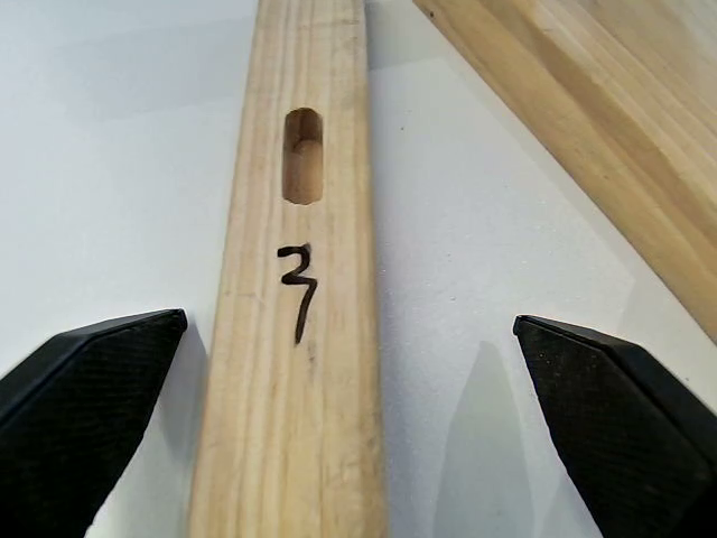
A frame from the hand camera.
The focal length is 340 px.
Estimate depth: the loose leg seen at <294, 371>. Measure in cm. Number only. 8
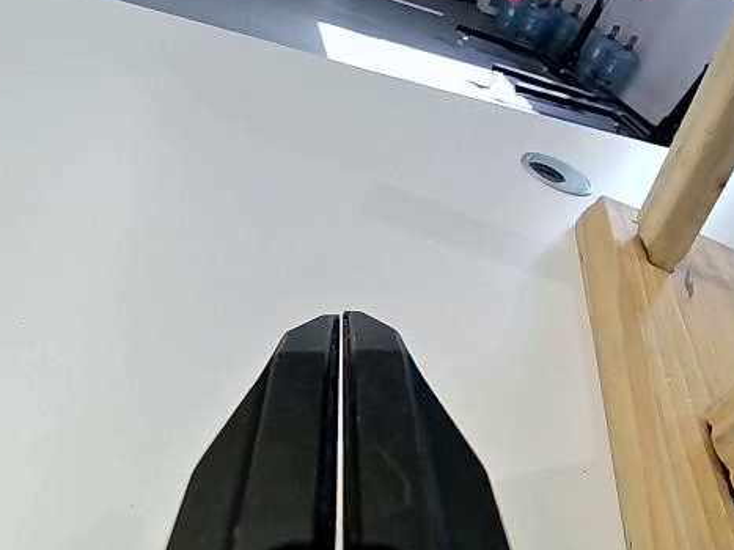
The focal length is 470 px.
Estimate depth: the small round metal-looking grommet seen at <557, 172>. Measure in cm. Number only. 39
